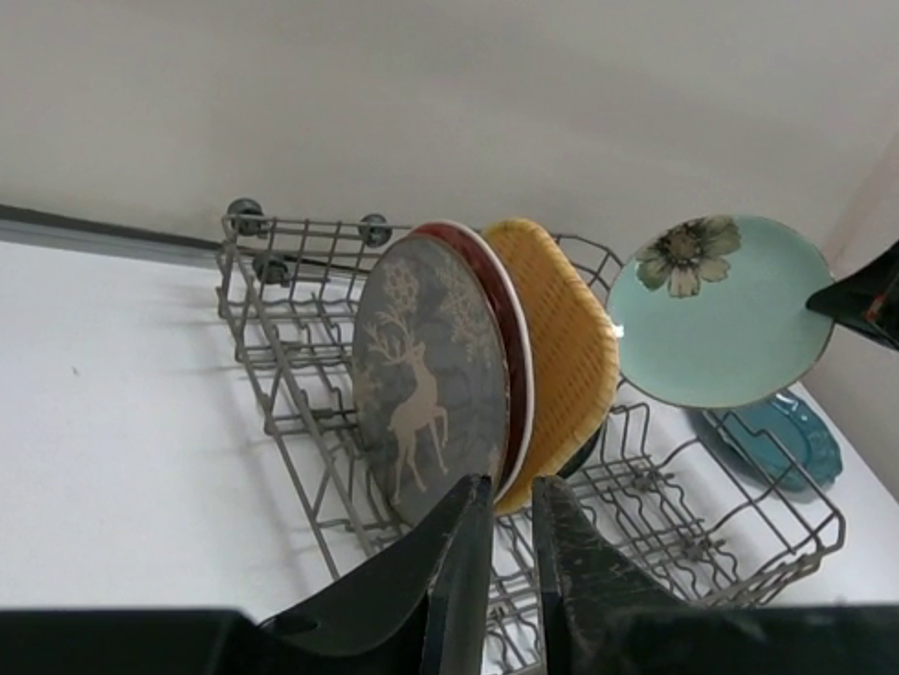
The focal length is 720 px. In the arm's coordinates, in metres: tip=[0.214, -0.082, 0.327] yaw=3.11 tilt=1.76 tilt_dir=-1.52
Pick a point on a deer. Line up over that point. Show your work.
Deer: pixel (419, 411)
Spot straight below the gripper: below the image
Gap right in the image ≈ 0.012 m
Gap up in the image ≈ 0.278 m
Image right, in the arm's axes = (cos(yaw), sin(yaw)) = (cos(3.11), sin(3.11)) = (-1.000, 0.032)
Image up, in the arm's axes = (-sin(yaw), cos(yaw)) = (-0.032, -1.000)
Move = gap right × image right + gap up × image up = 0.012 × (-1.000, 0.032) + 0.278 × (-0.032, -1.000) = (-0.021, -0.278) m
Goal = tip + move = (0.214, -0.082) + (-0.021, -0.278) = (0.193, -0.360) m
Distance to move = √((-0.021)² + (-0.278)²) = 0.279 m
Lined up already (within 0.02 m)? 0.279 ≥ 0.02, so no
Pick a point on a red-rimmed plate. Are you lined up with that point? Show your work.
Red-rimmed plate: pixel (461, 237)
Spot straight below the gripper: below the image
Gap right in the image ≈ 0.002 m
Gap up in the image ≈ 0.328 m
Image right, in the arm's axes = (cos(yaw), sin(yaw)) = (cos(3.11), sin(3.11)) = (-1.000, 0.032)
Image up, in the arm's axes = (-sin(yaw), cos(yaw)) = (-0.032, -1.000)
Move = gap right × image right + gap up × image up = 0.002 × (-1.000, 0.032) + 0.328 × (-0.032, -1.000) = (-0.012, -0.328) m
Goal = tip + move = (0.214, -0.082) + (-0.012, -0.328) = (0.202, -0.410) m
Distance to move = √((-0.012)² + (-0.328)²) = 0.328 m
Lined up (within 0.02 m)? 0.328 ≥ 0.02, so no
